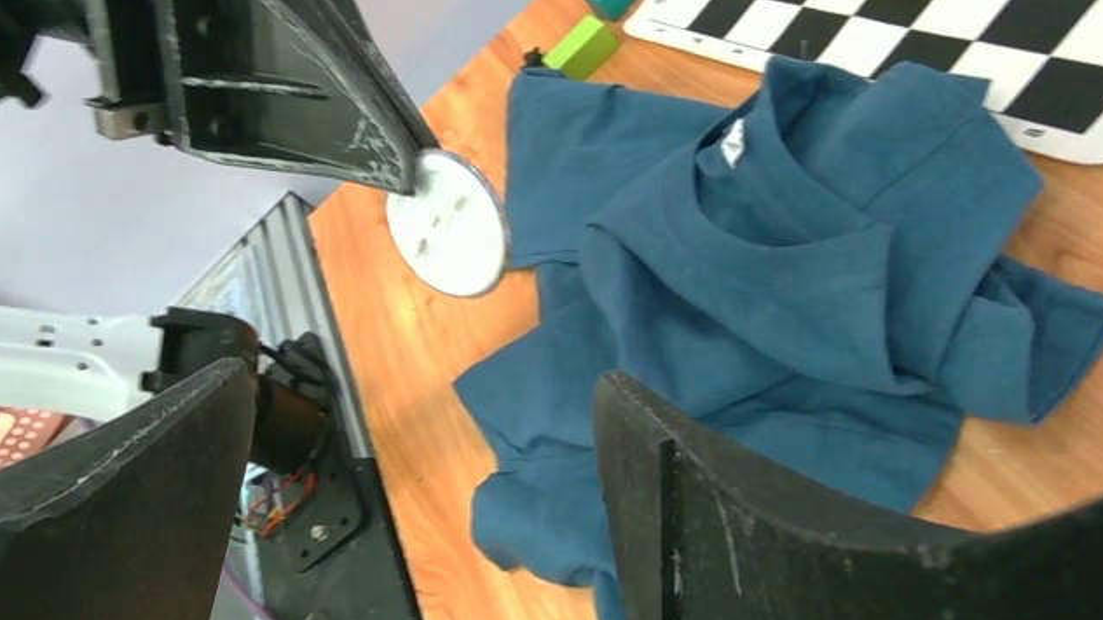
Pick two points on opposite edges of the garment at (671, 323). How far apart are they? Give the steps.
True size ≈ 28.9 cm
Endpoints: (495, 448), (980, 105)
Size in the image = sqrt((980 - 495)^2 + (448 - 105)^2) = 594 px
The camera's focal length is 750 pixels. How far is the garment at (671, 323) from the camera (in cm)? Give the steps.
Depth = focal length * true size / size in the image = 750 * 28.9 / 594 = 36.5 cm
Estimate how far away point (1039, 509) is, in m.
0.292
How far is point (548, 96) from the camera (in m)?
0.530
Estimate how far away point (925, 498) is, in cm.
31.7
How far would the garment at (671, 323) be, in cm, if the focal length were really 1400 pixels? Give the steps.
Depth = focal length * true size / size in the image = 1400 * 28.9 / 594 = 68.1 cm
